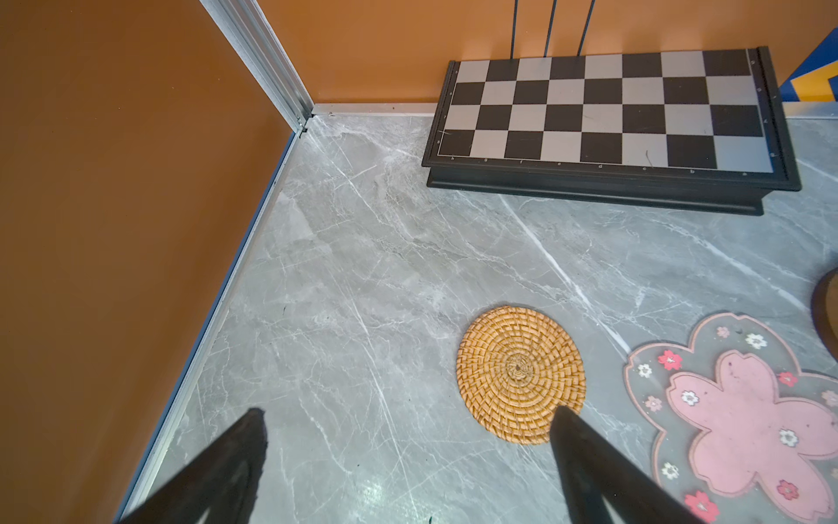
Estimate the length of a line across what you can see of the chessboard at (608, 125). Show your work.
Real size ≈ 15.9 cm
Edge pixels: (606, 55), (612, 201)
Apparent size = √((612 - 606)² + (201 - 55)²) = 146 px
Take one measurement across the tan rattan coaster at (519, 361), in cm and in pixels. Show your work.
Real size ≈ 10.7 cm
Edge pixels: (473, 415), (565, 331)
Apparent size = √((565 - 473)² + (415 - 331)²) = 125 px
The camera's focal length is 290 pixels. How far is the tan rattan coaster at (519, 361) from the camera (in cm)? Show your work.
Distance = focal length · real size / apparent size = 290 · 10.7 / 125 = 24.8 cm
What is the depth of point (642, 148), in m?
0.277
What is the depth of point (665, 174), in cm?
26.2
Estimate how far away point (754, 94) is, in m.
0.272
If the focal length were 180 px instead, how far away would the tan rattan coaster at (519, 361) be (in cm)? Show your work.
Distance = focal length · real size / apparent size = 180 · 10.7 / 125 = 15.4 cm
